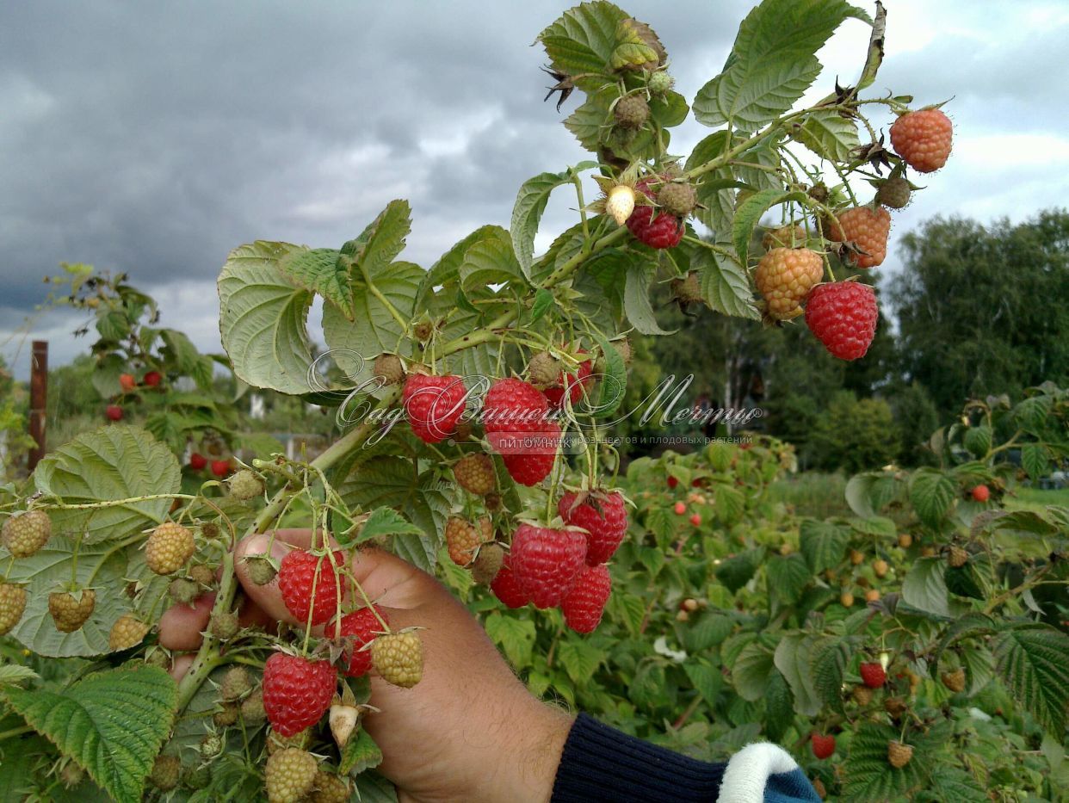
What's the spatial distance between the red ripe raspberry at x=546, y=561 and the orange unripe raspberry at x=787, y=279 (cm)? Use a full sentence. Going straight from the red ripe raspberry at x=546, y=561 to the orange unripe raspberry at x=787, y=279 covers 11.9 cm.
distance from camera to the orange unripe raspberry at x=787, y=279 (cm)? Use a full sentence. The distance from the camera to the orange unripe raspberry at x=787, y=279 is 33.0 cm.
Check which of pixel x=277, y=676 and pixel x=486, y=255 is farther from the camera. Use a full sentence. Measured from the camera, the farther of pixel x=277, y=676 and pixel x=486, y=255 is pixel x=486, y=255.
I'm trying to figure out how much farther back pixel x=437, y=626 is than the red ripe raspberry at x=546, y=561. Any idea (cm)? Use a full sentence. Depth-wise, pixel x=437, y=626 exceeds the red ripe raspberry at x=546, y=561 by 6.1 cm.
